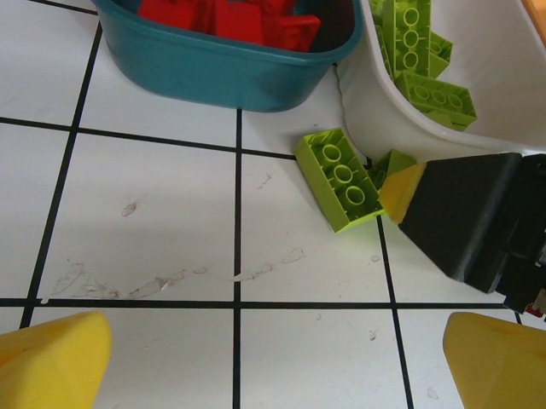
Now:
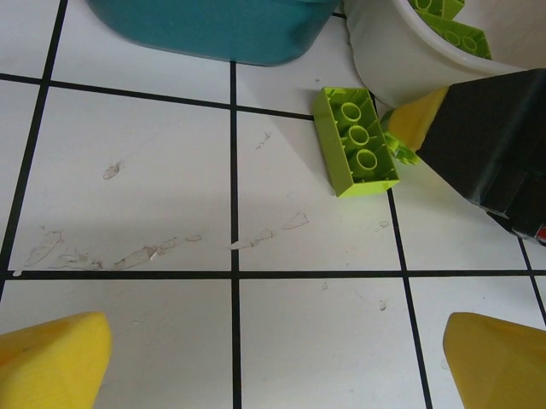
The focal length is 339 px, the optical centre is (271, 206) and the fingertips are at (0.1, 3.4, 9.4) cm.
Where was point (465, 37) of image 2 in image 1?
[450, 95]
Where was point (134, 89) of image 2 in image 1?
[152, 135]
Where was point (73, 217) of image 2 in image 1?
[95, 251]
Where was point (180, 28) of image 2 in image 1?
[194, 83]
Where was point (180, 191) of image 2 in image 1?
[189, 227]
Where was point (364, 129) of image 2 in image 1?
[347, 167]
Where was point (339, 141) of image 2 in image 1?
[327, 183]
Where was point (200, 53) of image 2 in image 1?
[210, 102]
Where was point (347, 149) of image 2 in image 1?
[335, 188]
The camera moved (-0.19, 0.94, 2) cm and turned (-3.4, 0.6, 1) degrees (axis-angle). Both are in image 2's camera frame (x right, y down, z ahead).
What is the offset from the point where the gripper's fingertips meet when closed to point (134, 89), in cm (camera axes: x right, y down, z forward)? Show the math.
In image 1: (152, 135)
Lens distortion: small
Without the rotation = (152, 135) rotated by (3.4, -0.6, -1) degrees = (145, 116)
Disparity in y = 116 - 89 = 27 px
Pixels from centre = 116 - 206 = -90 px
Depth = (focal length · move down - pixels from centre · move ahead) / disparity = (339 · 0.94 - (-90) · 2) / 27 = (318.66 - (-180)) / 27 = 498.66 / 27 = 18.5 cm
Right of the camera = (x - centre x) · depth / focal length = (134 - 271) · 18.5 / 339 = -7.5 cm
Down from the camera = (y - centre y) · depth / focal length = (89 - 206) · 18.5 / 339 = -6.4 cm
Offset = (right, down, depth) - fingertips = (-7.5, -6.4, 18.5) - (0.1, 3.4, 9.4) = (-7.6, -9.8, 9.1) cm
Between the fingers? no
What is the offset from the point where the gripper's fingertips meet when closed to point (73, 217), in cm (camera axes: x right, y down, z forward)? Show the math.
In image 1: (95, 251)
Lens distortion: small
Without the rotation = (95, 251) rotated by (3.4, -0.6, -1) degrees = (92, 234)
Disparity in x = 92 - 73 = 19 px
Pixels from centre = 92 - 271 = -179 px
Depth = (focal length · move right - pixels from centre · move ahead) / disparity = (339 · (-0.19) - (-179) · 2) / 19 = (-64.41 - (-358)) / 19 = 293.59 / 19 = 15.5 cm
Right of the camera = (x - centre x) · depth / focal length = (73 - 271) · 15.5 / 339 = -9.1 cm
Down from the camera = (y - centre y) · depth / focal length = (217 - 206) · 15.5 / 339 = 0.5 cm
Offset = (right, down, depth) - fingertips = (-9.1, 0.5, 15.5) - (0.1, 3.4, 9.4) = (-9.2, -2.9, 6.1) cm
Between the fingers? no
